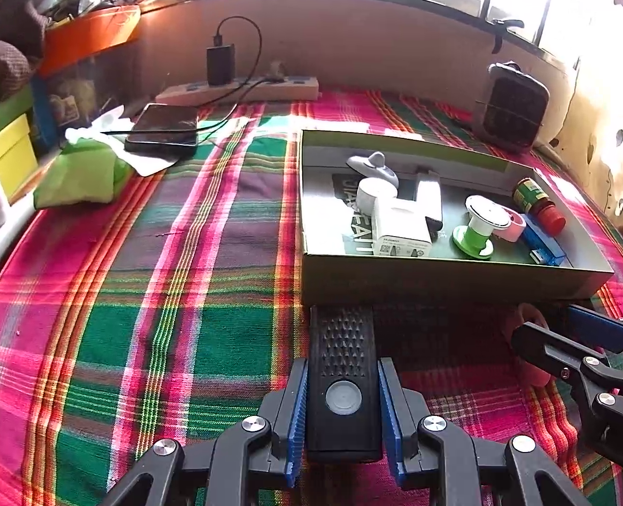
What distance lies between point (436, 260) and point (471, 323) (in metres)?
0.054

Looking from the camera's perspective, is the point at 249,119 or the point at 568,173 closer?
the point at 249,119

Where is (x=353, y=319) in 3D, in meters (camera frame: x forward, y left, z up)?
(0.126, -0.018, -0.029)

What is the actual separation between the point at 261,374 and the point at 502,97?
467 millimetres

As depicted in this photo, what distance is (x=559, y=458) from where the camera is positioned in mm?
83

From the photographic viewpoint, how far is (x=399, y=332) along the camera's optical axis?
0.466 ft

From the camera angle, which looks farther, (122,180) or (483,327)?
(122,180)

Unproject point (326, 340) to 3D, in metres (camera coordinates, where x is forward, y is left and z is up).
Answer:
(0.117, -0.006, -0.036)

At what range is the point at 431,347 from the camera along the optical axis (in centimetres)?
13.6

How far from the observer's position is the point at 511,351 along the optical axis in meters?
0.135

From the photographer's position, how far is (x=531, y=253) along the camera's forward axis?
0.608 ft

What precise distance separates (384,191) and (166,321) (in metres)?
0.157

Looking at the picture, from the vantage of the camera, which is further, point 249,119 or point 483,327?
point 249,119

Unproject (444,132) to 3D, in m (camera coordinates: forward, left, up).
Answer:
(0.380, -0.189, 0.183)

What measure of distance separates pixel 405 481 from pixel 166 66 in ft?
2.252

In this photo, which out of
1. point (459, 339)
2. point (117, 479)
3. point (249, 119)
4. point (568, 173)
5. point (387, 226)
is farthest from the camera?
point (568, 173)

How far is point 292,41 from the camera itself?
0.453 meters

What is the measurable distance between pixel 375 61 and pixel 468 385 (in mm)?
564

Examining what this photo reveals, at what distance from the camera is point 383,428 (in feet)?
0.281

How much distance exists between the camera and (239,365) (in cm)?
12.7

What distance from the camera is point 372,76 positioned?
497 mm

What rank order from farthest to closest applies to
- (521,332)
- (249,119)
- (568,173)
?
1. (568,173)
2. (249,119)
3. (521,332)
